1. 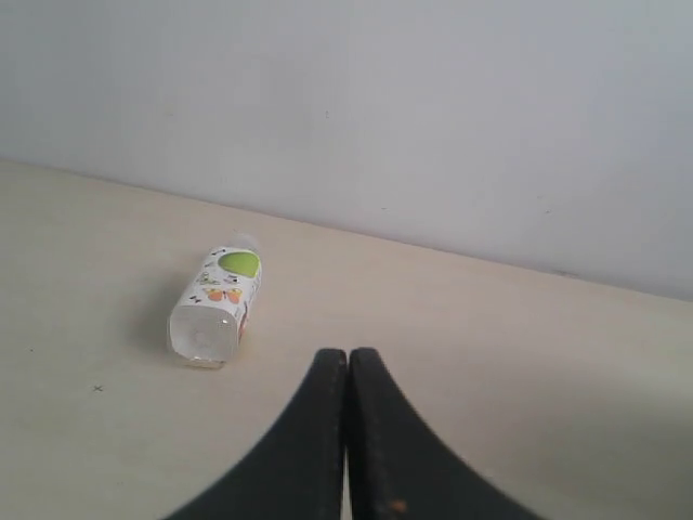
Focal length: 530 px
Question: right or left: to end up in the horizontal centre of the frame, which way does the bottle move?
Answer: right

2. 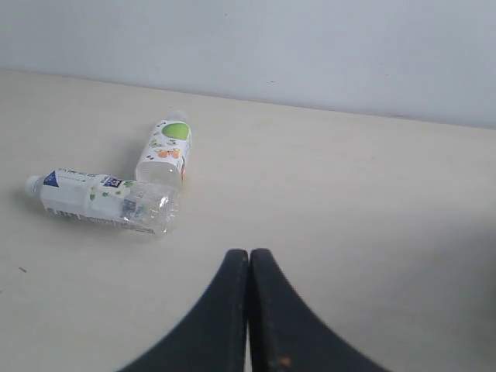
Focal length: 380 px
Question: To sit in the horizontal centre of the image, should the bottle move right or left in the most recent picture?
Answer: right

